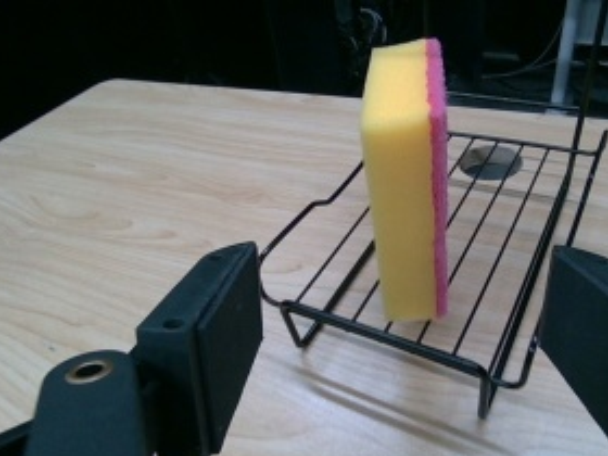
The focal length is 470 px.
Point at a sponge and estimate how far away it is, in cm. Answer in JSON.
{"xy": [404, 118], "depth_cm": 16.2}
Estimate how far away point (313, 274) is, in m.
0.316
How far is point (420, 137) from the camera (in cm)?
16.4
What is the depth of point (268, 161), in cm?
43.0
